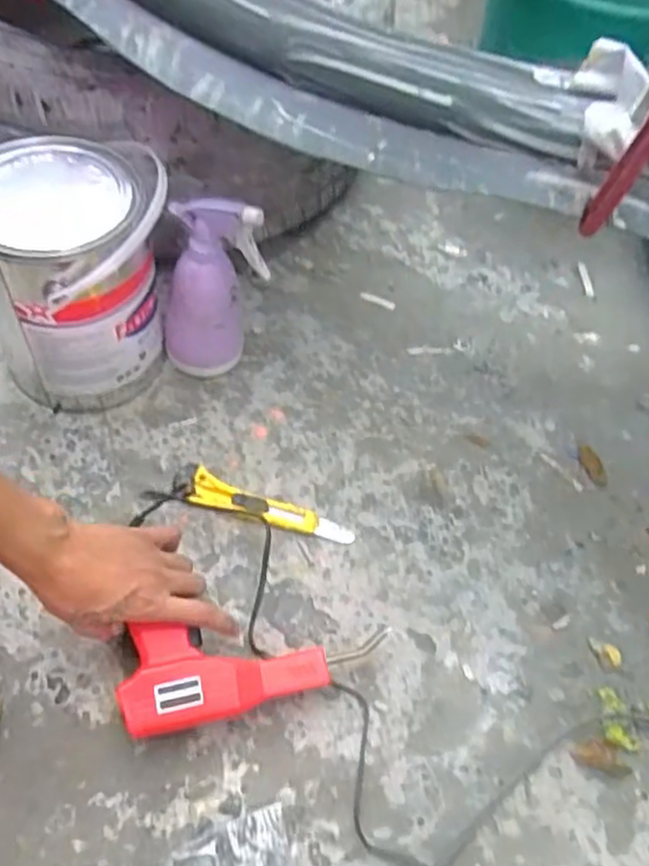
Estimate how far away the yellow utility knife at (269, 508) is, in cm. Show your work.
Opposite edges: (190, 476), (352, 543)
Actual size across the line of sight ≈ 17.0 cm
Size in the image = √((352 - 190)² + (543 - 476)²) = 175 px
Focal length ≈ 700 px
Distance = focal length · actual size / size in the image = 700 · 17.0 / 175 = 68.0 cm
